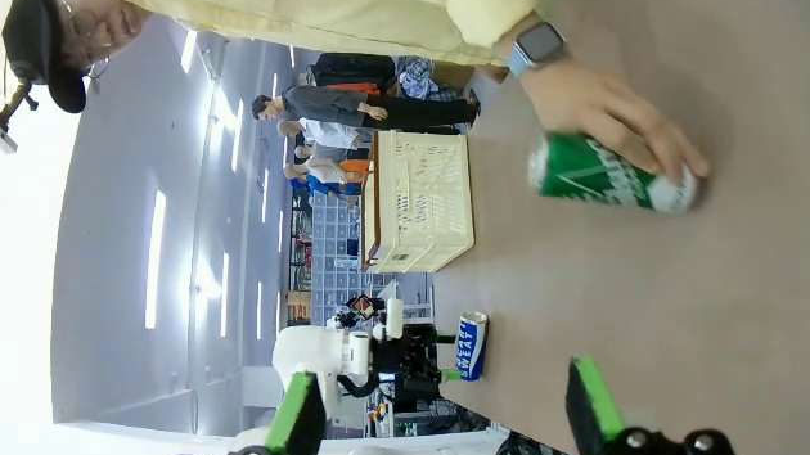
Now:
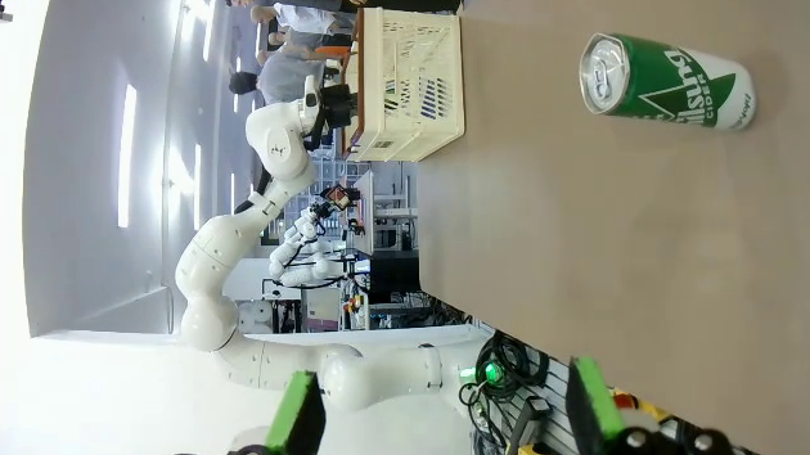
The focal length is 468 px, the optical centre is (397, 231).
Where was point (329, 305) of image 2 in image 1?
[354, 413]
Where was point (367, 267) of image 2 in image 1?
[391, 376]
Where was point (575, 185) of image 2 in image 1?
[571, 288]
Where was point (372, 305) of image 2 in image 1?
[397, 413]
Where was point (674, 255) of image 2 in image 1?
[655, 344]
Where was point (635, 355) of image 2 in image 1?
hidden
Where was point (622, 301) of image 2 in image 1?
[615, 391]
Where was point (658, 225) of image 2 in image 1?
[641, 319]
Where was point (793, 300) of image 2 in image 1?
[756, 371]
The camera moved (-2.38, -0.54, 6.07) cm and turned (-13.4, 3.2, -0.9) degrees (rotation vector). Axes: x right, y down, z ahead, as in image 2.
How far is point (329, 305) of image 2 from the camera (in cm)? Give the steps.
Same point in image 1: (354, 413)
Lens distortion: too large to triangulate
Depth by eye ≈ 372.7 cm
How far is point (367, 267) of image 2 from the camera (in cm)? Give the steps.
Same point in image 1: (391, 376)
Lens distortion: small
With the camera's turn undone = (391, 376) rotated by (13.4, -3.2, 0.9) degrees = (364, 262)
Shift in y = 262 - 267 = -5 px, too small to triangulate
Depth by eye ≈ 350.8 cm
